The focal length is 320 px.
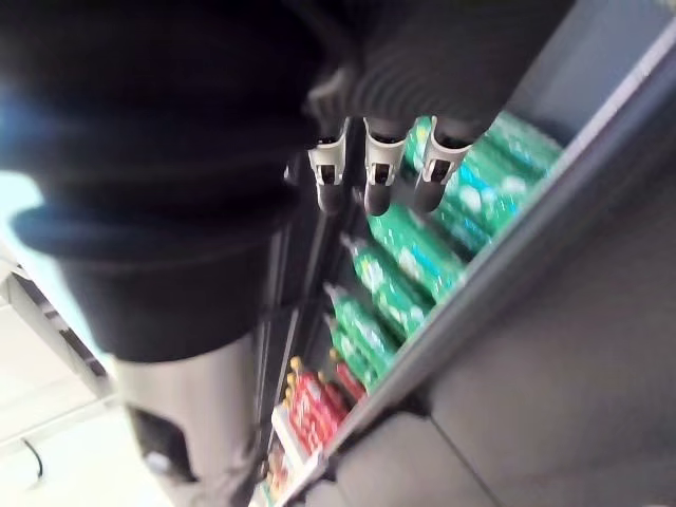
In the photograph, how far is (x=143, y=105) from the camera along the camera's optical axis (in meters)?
0.04

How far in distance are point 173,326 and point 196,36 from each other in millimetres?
49

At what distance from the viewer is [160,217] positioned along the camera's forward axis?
52mm

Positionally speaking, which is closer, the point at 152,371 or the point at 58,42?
the point at 58,42

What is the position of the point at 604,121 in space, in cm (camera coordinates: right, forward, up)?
(14.8, 16.9, 7.7)

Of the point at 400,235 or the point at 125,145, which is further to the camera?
the point at 400,235

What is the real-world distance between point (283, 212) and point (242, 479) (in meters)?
0.08

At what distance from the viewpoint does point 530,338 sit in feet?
1.04

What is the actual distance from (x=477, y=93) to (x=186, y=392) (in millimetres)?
93

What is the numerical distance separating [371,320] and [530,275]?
0.840 ft

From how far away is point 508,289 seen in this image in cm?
25.6

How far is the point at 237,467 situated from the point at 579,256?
0.968 ft

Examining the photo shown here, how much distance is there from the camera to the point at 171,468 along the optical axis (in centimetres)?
8.0

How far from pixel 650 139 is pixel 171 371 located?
248mm

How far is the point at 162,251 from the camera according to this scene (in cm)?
5.3

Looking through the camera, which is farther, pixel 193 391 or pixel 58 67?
pixel 193 391

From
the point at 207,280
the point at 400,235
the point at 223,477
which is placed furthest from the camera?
the point at 400,235

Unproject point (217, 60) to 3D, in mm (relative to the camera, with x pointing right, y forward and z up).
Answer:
(-16, 45, 29)

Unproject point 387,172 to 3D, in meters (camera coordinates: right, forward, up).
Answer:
(0.030, 0.165, 0.048)

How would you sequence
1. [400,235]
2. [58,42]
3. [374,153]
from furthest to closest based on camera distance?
[400,235]
[374,153]
[58,42]

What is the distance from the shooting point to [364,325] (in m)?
0.48

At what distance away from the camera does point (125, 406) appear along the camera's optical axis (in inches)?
2.96

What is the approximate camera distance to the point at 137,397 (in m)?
0.07
